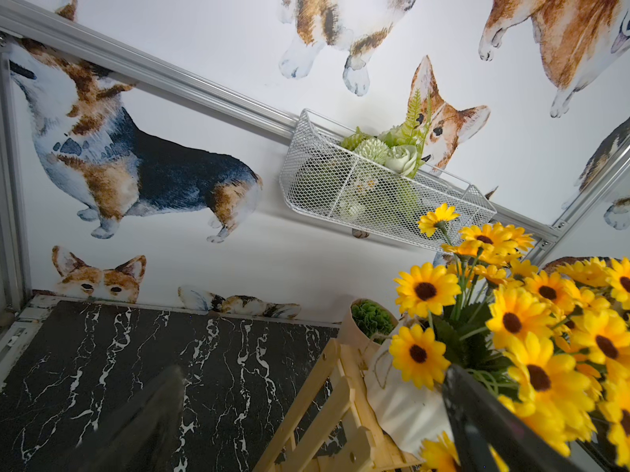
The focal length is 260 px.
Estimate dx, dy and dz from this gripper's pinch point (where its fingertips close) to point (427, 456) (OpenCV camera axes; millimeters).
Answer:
(51, 46, 26)

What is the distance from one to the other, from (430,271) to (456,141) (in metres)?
0.49

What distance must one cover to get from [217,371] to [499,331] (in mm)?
484

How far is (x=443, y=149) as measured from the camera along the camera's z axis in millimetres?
553

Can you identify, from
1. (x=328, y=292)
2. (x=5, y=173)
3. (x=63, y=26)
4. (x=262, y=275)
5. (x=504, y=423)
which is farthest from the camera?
(x=328, y=292)

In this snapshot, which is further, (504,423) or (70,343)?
(70,343)

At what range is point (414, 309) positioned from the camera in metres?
0.16

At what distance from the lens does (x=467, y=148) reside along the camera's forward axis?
22.28 inches

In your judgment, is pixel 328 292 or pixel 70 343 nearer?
pixel 70 343

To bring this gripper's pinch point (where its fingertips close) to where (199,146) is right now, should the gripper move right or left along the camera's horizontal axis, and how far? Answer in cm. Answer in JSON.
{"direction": "left", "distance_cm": 18.8}

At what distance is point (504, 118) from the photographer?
54.9 centimetres

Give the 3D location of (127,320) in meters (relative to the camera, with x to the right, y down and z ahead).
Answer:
(-0.352, 0.149, 0.499)

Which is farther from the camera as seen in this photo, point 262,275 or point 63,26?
point 262,275

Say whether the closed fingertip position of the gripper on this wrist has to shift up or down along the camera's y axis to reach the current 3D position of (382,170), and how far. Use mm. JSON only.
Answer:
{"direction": "up", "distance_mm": 139}

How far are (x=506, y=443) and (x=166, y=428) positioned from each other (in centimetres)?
9.7

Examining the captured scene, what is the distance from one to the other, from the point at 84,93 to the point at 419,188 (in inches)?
19.60

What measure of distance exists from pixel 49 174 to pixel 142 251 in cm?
17.0

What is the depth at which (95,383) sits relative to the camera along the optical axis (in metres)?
0.41

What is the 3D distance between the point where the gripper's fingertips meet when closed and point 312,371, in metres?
0.21

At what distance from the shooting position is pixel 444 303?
15.5 centimetres

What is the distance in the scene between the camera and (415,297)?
0.16 meters

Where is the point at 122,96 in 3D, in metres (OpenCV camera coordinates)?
(-0.273, -0.186, 0.370)

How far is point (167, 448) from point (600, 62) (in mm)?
861

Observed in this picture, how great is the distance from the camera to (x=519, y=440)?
6.4 centimetres

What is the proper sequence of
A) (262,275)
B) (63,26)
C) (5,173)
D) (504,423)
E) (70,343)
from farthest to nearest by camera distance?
(262,275) > (70,343) > (5,173) > (63,26) > (504,423)

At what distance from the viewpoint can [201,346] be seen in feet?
1.70

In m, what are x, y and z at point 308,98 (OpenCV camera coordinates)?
(-0.012, -0.215, 0.436)
